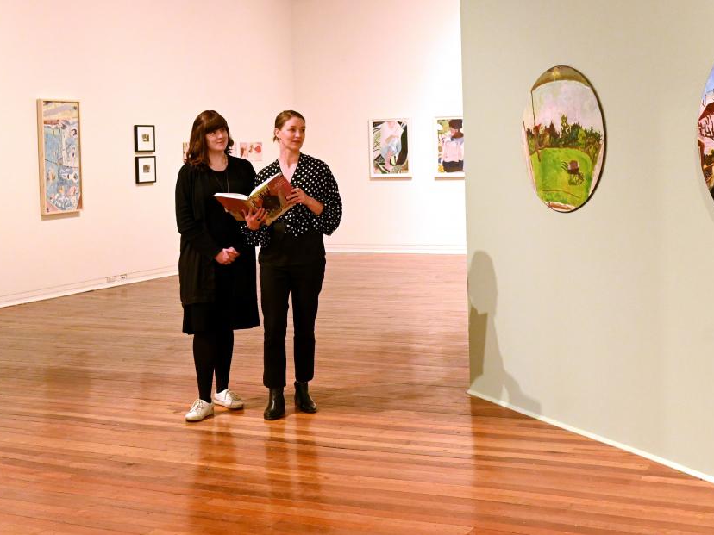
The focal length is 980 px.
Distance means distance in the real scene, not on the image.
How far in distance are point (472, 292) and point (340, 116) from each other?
11.5 m

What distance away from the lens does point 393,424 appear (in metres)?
5.71

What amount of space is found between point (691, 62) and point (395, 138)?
12.6m

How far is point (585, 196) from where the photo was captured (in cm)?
523

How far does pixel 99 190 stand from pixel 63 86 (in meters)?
1.44

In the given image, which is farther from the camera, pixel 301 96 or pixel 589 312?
pixel 301 96

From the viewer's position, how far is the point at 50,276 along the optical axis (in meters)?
12.1

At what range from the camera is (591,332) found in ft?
17.3

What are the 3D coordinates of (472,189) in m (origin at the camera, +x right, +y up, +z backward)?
(0.73, 0.50, -6.21)

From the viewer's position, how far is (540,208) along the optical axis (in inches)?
222

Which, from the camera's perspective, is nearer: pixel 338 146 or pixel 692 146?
pixel 692 146

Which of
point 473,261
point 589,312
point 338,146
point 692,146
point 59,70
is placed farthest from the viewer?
point 338,146

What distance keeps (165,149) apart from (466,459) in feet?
33.7

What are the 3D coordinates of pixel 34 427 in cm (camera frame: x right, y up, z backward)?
(-193, -96, -586)

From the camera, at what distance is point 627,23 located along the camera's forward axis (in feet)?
15.9

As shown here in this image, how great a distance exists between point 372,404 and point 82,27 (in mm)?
8400

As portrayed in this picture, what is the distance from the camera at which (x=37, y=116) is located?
39.1 feet

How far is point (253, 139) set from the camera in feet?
54.4

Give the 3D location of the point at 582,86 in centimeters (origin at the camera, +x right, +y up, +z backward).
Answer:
(119, 96, -517)

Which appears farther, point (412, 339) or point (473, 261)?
point (412, 339)

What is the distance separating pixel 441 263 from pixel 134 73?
534 centimetres

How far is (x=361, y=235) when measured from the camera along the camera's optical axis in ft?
56.9

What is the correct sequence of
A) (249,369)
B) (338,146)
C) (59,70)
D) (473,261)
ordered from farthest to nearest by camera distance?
(338,146)
(59,70)
(249,369)
(473,261)
